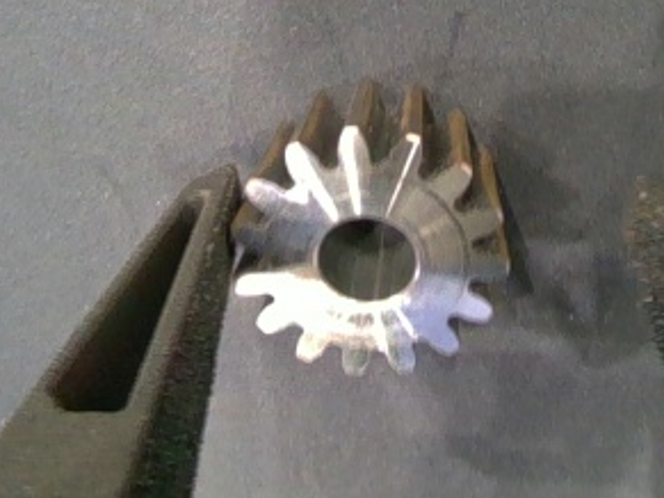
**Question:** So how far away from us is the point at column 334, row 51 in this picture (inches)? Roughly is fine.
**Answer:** 5 in.

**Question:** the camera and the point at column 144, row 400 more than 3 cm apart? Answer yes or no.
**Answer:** Yes.

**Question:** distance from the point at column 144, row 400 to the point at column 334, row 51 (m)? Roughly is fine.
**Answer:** 0.07 m.

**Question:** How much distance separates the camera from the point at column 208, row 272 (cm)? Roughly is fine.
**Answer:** 10 cm.

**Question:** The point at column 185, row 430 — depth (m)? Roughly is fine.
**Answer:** 0.09 m.

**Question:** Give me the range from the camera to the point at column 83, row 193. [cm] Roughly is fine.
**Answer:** 14 cm.

